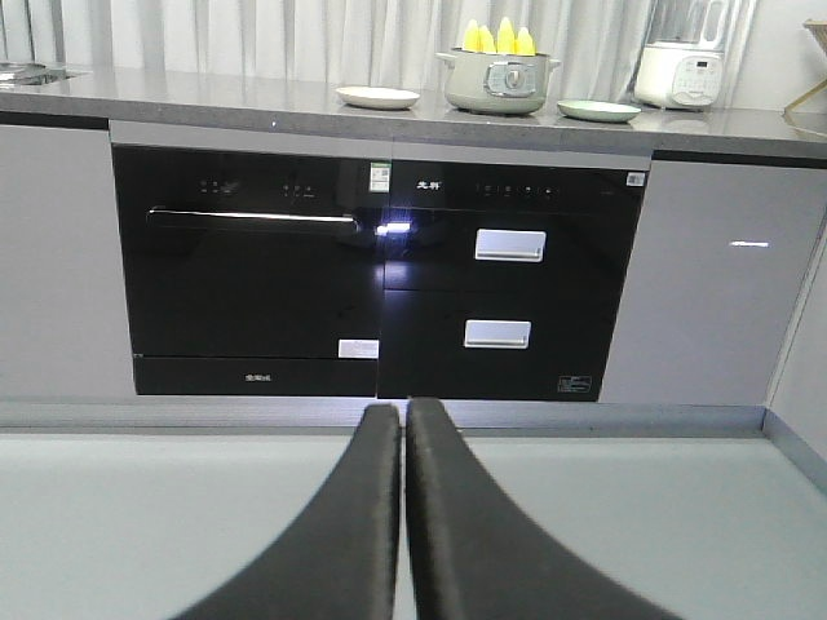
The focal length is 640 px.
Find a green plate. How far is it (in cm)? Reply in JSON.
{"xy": [598, 111], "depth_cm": 146.9}
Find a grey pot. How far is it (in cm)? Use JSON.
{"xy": [498, 80], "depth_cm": 142.6}
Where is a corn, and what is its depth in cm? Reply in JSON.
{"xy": [505, 40], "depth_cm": 158.0}
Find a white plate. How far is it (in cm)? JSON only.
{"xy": [377, 98], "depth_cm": 142.0}
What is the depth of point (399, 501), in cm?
10.5
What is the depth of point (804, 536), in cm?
141.6
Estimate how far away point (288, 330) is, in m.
1.539
